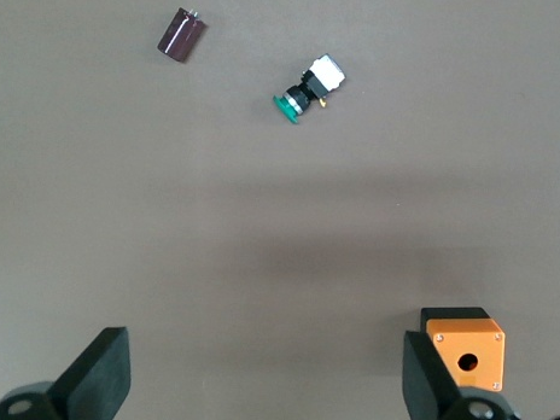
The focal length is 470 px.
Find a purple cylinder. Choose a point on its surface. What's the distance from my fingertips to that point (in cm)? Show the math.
Where the fingertips would meet: at (270, 340), depth ≈ 16.4 cm
Purple cylinder: at (181, 35), depth ≈ 50.1 cm
Forward = object depth - fingertip depth = 50.1 - 16.4 = 33.7 cm
Right of the fingertips ≈ -11.8 cm
Down from the fingertips ≈ -20.5 cm
Distance = √(forward² + right² + down²) = √(33.7² + (-11.8)² + (-20.5)²) = 41.2 cm
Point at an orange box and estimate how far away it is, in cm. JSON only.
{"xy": [465, 353], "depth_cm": 51.0}
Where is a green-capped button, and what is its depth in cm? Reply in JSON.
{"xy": [309, 88], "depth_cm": 50.6}
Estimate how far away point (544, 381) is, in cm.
57.8
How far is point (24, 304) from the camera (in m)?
0.579
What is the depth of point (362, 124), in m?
0.534
